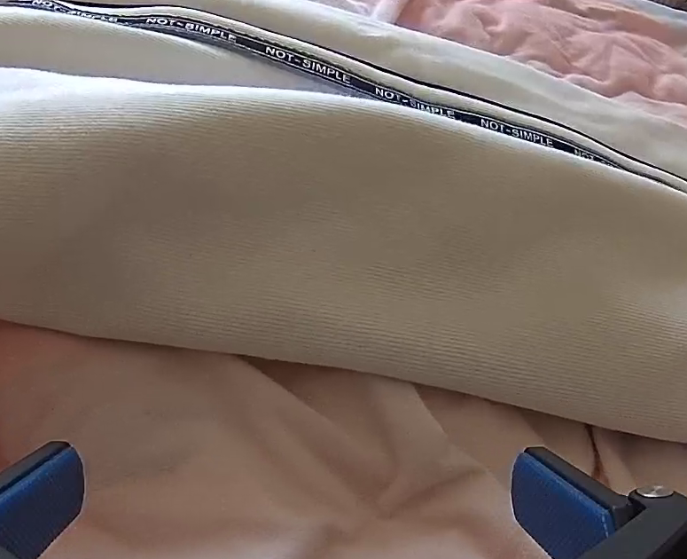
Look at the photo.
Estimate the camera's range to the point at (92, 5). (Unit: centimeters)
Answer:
about 26.2 cm
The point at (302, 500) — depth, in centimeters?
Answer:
about 19.7 cm
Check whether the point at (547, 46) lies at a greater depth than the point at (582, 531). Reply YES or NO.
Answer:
YES
